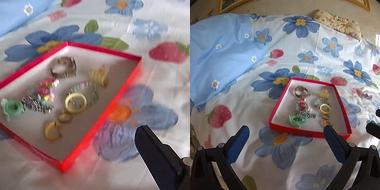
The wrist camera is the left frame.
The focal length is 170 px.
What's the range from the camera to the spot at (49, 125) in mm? 246 mm.
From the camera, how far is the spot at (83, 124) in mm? 251 mm.
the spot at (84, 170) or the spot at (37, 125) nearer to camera The spot at (84, 170).
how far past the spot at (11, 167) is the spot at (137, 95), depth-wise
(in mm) 118 mm.
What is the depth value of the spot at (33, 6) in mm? 602 mm.
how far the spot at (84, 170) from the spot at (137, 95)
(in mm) 162 mm.
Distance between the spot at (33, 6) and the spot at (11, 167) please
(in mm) 649 mm.
